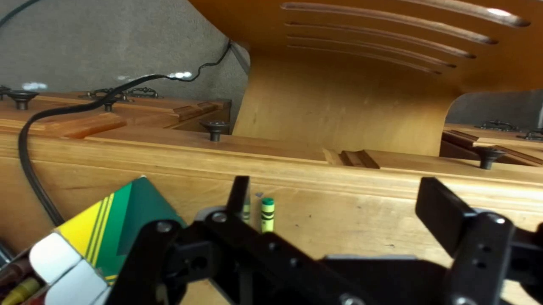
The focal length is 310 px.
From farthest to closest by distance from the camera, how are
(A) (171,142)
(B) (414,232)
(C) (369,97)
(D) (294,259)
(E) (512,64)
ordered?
(C) (369,97)
(E) (512,64)
(A) (171,142)
(B) (414,232)
(D) (294,259)

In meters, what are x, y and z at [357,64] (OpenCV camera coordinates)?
(0.128, -0.137, 0.478)

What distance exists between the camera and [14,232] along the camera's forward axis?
24.7cm

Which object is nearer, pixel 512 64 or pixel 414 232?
pixel 414 232

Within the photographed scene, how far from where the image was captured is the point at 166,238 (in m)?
0.101

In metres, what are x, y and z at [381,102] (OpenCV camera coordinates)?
(0.188, -0.089, 0.545)

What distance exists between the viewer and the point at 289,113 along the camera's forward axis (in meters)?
0.573

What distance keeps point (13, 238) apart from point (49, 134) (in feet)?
0.289

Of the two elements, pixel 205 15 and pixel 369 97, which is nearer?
pixel 205 15

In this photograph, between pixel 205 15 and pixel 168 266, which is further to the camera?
pixel 205 15

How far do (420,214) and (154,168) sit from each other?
17.8cm

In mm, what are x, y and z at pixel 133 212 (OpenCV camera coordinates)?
(-88, 37, 194)

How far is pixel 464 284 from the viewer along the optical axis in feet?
0.243

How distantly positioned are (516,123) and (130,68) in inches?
46.85

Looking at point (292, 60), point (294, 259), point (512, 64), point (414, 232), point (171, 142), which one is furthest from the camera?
point (292, 60)

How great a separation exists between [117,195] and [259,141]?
158mm

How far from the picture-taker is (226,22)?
1.191 feet

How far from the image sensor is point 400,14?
289 millimetres

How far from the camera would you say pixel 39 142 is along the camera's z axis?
0.235 meters

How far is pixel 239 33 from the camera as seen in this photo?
15.92 inches

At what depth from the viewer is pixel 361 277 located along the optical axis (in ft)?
0.284

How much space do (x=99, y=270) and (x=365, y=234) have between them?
0.553 ft

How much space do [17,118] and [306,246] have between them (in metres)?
0.283
